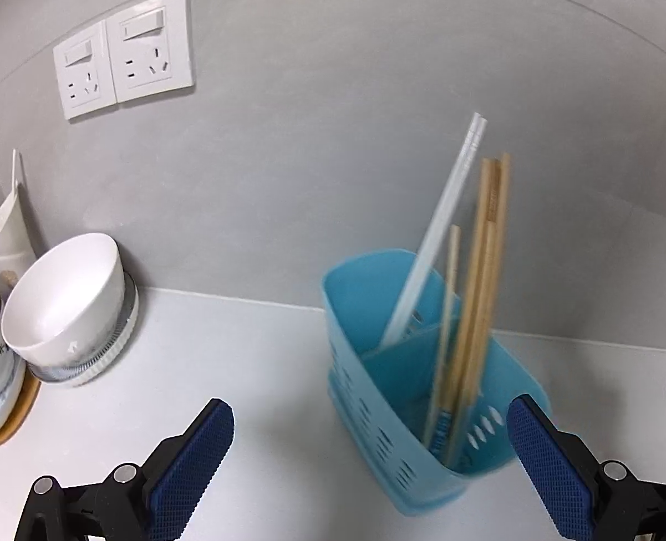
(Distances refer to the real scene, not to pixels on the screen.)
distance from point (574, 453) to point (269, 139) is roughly 269 millimeters
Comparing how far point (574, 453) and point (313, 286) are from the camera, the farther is point (313, 286).
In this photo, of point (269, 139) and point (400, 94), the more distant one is point (269, 139).
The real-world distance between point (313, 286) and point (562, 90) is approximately 292 millimeters.
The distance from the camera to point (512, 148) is 219 millimeters.
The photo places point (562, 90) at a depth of 177 millimeters.
